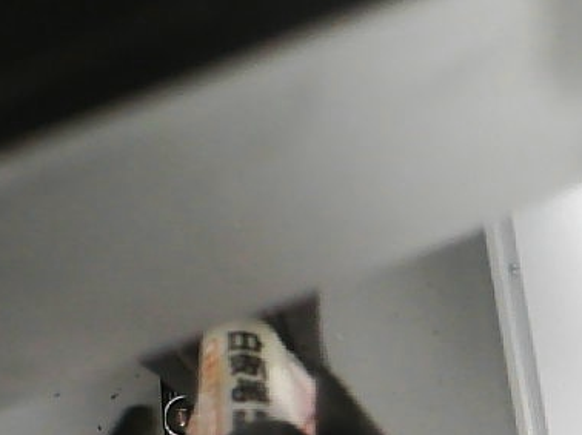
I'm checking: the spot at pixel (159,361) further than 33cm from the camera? no
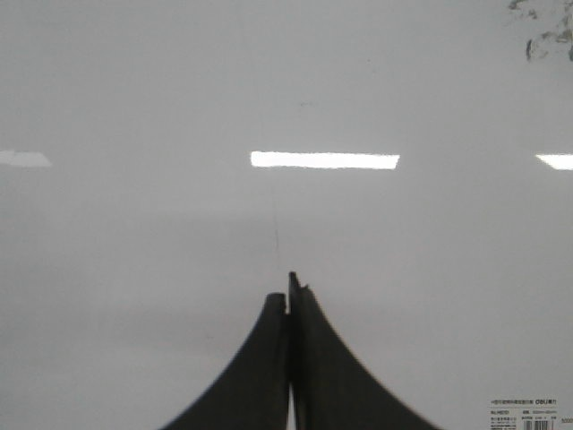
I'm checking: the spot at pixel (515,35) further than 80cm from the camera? no
